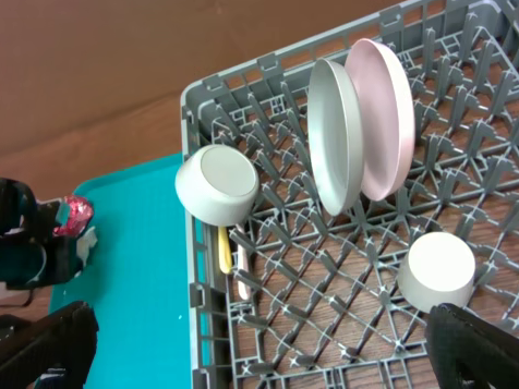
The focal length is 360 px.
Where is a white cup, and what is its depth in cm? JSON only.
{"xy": [216, 182], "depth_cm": 45.6}
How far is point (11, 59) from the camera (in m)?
0.627
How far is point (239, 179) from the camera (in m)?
0.478
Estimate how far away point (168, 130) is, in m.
0.700
